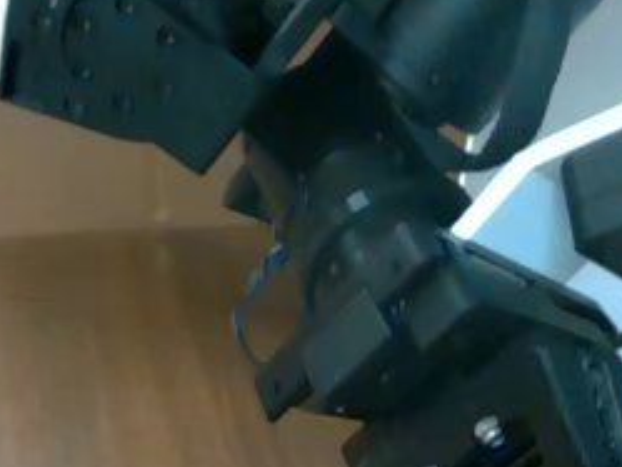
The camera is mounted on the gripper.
**Question:** How far away does the spot at pixel (128, 403) sit from the point where this was shot?
**Answer:** I'd estimate 0.727 metres.

**Question:** What's the z-distance of the spot at pixel (71, 43) from the camera?
**Answer:** Looks like 0.240 metres.

**Question:** Out of the spot at pixel (181, 38) and the spot at pixel (21, 146), which one is the farther away?
**Answer:** That's the spot at pixel (21, 146).

**Question:** So how far away from us is the spot at pixel (38, 305) in this picture?
**Answer:** The depth is 0.854 metres.

**Question:** Where along the depth axis is the spot at pixel (613, 201), counting from the camera?
**Answer:** 0.184 metres from the camera.

**Question:** How far is the spot at pixel (488, 128) from where the picture was taken?
**Answer:** Depth: 0.248 metres.

